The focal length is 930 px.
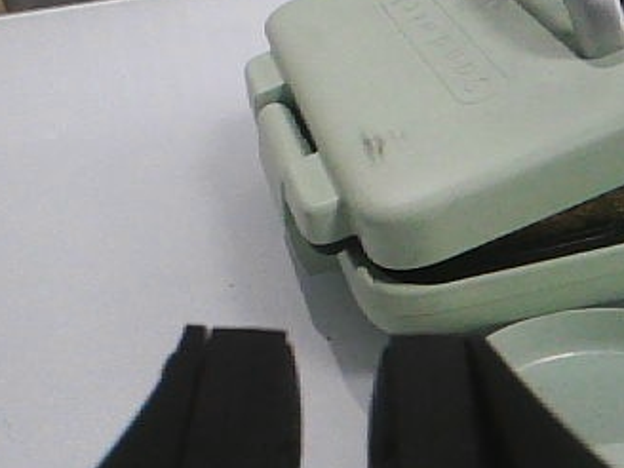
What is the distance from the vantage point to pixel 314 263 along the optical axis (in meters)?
0.507

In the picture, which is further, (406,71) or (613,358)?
(406,71)

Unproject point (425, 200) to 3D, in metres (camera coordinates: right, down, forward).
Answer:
(0.048, -0.014, 0.397)

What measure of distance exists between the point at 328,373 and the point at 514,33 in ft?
0.637

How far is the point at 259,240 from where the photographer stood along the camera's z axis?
556 millimetres

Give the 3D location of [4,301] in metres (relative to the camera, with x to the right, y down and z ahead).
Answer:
(-0.171, 0.037, 0.533)

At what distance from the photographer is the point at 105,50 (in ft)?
2.628

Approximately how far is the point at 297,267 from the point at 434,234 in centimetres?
14.5

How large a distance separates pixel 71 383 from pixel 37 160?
0.235 metres

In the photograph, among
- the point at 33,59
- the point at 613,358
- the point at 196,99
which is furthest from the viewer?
the point at 33,59

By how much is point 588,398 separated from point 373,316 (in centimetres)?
10.3

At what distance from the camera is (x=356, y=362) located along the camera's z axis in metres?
0.464

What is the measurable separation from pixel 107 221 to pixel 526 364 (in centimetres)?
28.1

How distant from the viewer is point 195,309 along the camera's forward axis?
51.0cm

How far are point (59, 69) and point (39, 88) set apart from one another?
32 mm

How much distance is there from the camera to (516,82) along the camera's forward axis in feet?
1.418

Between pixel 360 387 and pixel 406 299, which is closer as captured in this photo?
pixel 406 299

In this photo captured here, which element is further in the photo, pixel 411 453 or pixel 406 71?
pixel 406 71

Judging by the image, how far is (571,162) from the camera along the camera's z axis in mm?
395

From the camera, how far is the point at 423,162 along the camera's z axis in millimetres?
411

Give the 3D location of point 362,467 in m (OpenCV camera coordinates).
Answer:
(0.022, 0.100, 0.410)

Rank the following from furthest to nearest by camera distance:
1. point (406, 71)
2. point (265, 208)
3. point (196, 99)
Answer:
point (196, 99) > point (265, 208) > point (406, 71)

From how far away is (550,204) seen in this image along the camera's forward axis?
1.325 feet
